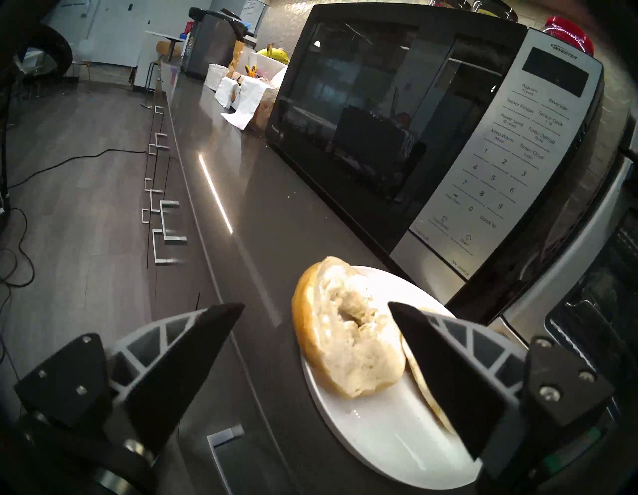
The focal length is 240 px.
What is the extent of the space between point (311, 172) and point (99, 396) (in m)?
0.41

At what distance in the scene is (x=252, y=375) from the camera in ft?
0.43

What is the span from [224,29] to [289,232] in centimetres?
128.1

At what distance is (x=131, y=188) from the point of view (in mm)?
1586

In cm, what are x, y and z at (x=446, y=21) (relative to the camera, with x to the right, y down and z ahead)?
(14.9, -25.2, 22.2)

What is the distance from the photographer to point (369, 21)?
0.31 metres

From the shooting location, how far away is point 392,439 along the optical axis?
0.12m

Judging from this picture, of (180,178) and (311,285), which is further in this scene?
(180,178)

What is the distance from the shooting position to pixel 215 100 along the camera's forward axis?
0.75 m

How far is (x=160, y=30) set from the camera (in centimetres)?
322.3

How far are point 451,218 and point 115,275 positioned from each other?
54.16 inches

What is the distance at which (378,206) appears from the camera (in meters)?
0.31

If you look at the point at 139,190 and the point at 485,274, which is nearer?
the point at 485,274

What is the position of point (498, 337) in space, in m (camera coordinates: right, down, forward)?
(0.059, 0.031, 0.069)

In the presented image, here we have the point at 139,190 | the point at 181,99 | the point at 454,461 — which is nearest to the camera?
the point at 454,461

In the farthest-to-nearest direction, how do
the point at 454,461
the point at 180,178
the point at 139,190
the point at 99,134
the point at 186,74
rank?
the point at 99,134 → the point at 139,190 → the point at 186,74 → the point at 180,178 → the point at 454,461

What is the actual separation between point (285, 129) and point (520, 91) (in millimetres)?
402

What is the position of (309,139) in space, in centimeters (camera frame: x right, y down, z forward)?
(-1.2, -17.9, 41.9)

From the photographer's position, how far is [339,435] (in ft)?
0.39

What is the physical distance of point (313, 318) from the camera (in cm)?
12.9

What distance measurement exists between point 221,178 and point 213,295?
0.641 feet

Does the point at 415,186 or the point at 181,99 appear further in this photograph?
the point at 181,99

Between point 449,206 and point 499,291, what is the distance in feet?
0.31
